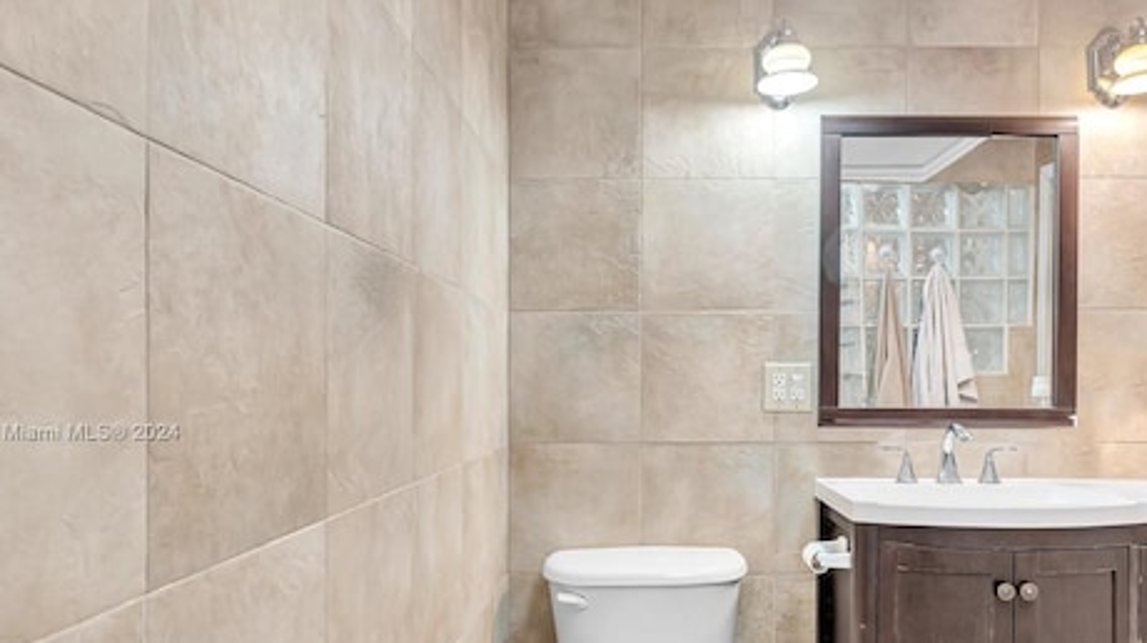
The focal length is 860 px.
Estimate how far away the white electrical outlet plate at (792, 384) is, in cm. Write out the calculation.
Opposite edges: (763, 387), (814, 387)
Real size: about 13.6 cm
Size in pixels = 814 - 763 = 51 px
Distance from the camera = focal length * real size / size in pixels = 860 * 13.6 / 51 = 229.3 cm
